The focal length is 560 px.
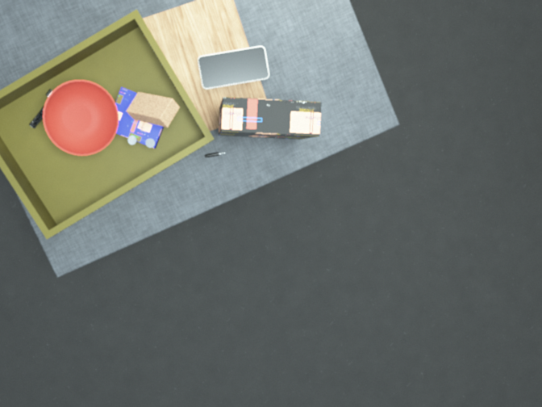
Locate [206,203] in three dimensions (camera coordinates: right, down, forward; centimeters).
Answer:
(-14.4, -0.1, 123.0)

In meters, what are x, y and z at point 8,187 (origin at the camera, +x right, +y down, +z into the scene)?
(-0.858, -0.051, 1.787)

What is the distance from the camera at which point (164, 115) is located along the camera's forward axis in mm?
1075

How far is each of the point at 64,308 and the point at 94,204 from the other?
0.862m

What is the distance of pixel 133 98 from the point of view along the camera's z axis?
1.151 metres

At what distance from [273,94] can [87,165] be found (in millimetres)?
432

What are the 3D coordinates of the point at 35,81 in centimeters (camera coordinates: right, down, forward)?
(-48.2, -24.8, 111.9)

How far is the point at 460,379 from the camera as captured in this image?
2032 millimetres

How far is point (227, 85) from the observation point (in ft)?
3.956

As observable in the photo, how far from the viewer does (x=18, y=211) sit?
5.897ft

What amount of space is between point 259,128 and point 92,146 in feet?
1.201

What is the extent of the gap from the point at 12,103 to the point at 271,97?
553mm

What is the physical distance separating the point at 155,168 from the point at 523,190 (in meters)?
1.409

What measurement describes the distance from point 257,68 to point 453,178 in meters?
1.023

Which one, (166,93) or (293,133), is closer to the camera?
(293,133)

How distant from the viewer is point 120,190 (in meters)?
1.132

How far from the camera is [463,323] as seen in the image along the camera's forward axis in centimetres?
201.4

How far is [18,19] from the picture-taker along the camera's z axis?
1.150m

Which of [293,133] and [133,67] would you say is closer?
[293,133]

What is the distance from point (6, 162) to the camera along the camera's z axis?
111.0cm
